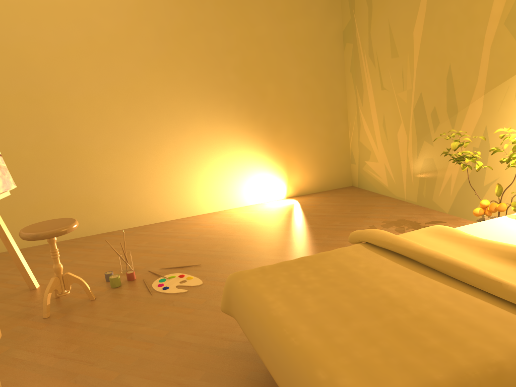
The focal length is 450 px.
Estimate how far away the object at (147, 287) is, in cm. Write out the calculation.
Opposite edges: (143, 279), (152, 295)
Physical span ~ 13.0 cm
Span in the image = sqrt((152 - 143)**2 + (295 - 279)**2) = 18 px
Distance from the camera = focal length * physical span / span in the image = 450 * 13.0 / 18 = 325.0 cm
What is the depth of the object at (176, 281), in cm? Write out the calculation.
Opposite edges: (152, 283), (202, 283)
Physical span ~ 35.0 cm
Span in the image = 202 - 152 = 50 px
Distance from the camera = focal length * physical span / span in the image = 450 * 35.0 / 50 = 315.0 cm
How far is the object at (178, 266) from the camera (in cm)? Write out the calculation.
Opposite edges: (162, 268), (200, 264)
Physical span ~ 29.4 cm
Span in the image = sqrt((200 - 162)**2 + (268 - 264)**2) = 38 px
Distance from the camera = focal length * physical span / span in the image = 450 * 29.4 / 38 = 348.2 cm
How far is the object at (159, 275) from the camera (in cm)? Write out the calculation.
Opposite edges: (148, 271), (168, 278)
Physical span ~ 16.3 cm
Span in the image = sqrt((168 - 148)**2 + (278 - 271)**2) = 21 px
Distance from the camera = focal length * physical span / span in the image = 450 * 16.3 / 21 = 349.3 cm
